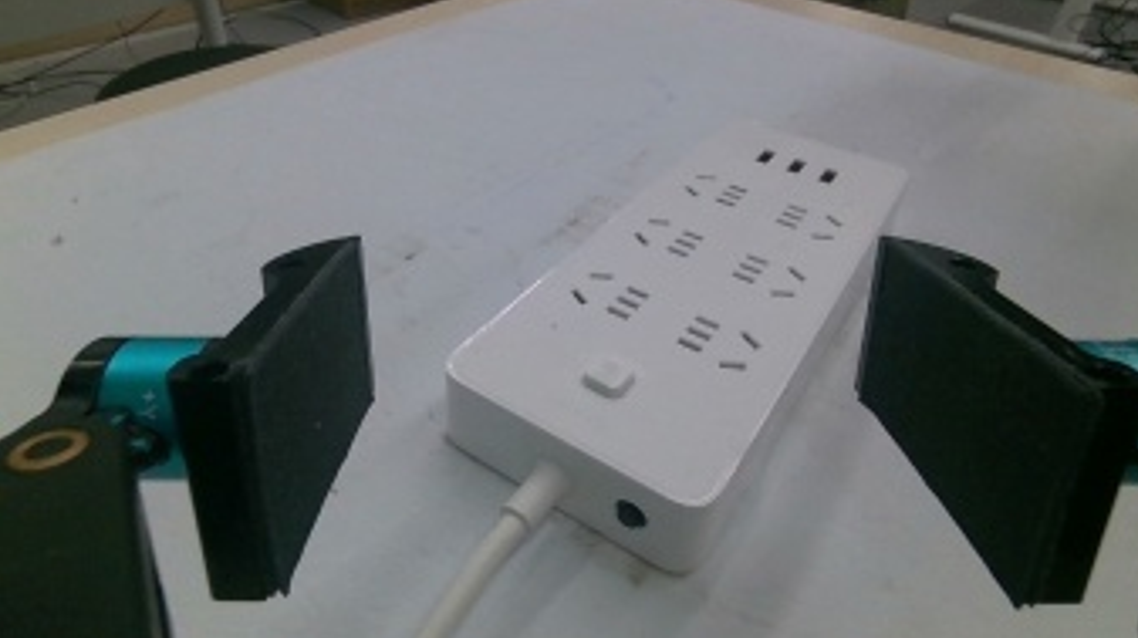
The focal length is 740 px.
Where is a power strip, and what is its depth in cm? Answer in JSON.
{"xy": [626, 379], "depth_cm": 20.8}
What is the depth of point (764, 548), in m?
0.203
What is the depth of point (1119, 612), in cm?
19.1
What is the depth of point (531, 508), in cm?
19.1
